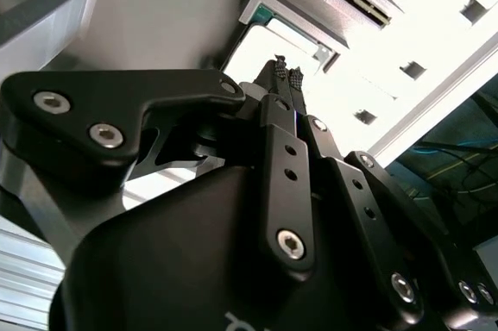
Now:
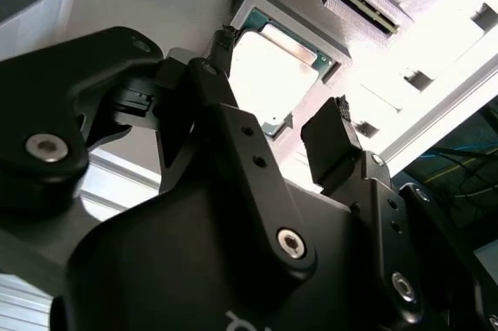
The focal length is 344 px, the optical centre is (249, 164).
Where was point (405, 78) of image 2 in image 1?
[400, 68]
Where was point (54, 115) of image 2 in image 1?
moved
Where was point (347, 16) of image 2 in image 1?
[344, 10]
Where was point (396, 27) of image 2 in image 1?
[389, 19]
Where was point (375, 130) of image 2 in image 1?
[374, 118]
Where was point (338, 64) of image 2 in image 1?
[338, 54]
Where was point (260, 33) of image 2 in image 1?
[266, 26]
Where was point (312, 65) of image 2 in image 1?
[314, 56]
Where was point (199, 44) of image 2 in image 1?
[210, 38]
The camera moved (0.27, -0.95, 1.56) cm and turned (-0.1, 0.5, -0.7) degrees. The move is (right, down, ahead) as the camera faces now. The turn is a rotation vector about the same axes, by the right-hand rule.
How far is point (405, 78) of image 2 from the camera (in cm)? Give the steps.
Same point in image 1: (400, 68)
Lens distortion: small
Without the rotation = (400, 68) rotated by (0.1, -0.5, 0.7) degrees = (398, 70)
Disparity in y = 70 − 78 = -8 px, too small to triangulate
Estimated depth ≈ 18.7 cm
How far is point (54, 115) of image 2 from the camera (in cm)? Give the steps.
Same point in image 1: it moved, so can't triangulate
Estimated depth ≈ 7.2 cm
